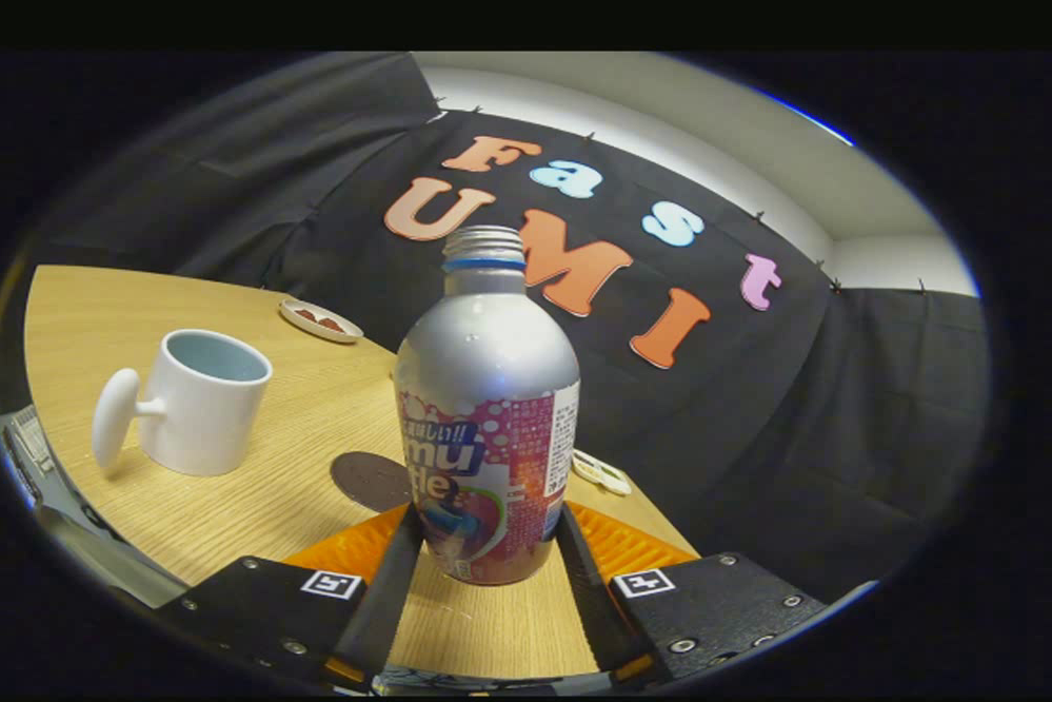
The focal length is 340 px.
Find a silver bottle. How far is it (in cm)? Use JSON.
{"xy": [487, 415], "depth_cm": 9.9}
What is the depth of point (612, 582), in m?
0.073
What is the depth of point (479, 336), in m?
0.099
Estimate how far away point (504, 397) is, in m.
0.098
